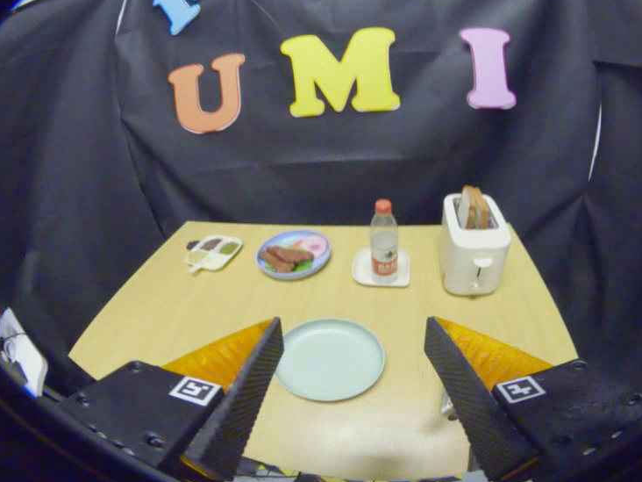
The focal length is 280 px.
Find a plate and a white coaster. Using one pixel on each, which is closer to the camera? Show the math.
Plate: pixel (300, 236), depth ≈ 83.6 cm
White coaster: pixel (362, 262), depth ≈ 72.2 cm
Comparison: 72.2 < 83.6
Answer: white coaster
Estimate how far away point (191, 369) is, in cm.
7.5
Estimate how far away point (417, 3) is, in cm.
66.9
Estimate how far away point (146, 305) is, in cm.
53.8
